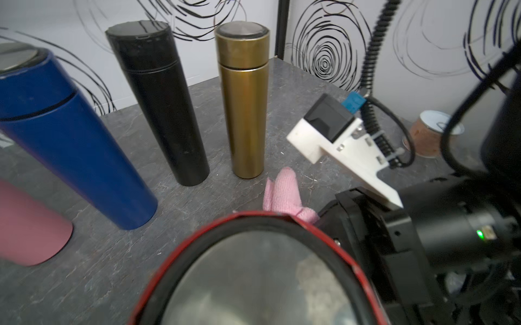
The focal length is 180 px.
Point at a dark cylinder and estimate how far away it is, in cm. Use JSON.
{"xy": [142, 41], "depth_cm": 17.5}
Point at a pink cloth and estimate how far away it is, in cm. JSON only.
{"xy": [283, 200], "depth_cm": 16.7}
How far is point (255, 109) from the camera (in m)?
0.247
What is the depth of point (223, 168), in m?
0.364
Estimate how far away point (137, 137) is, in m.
0.418
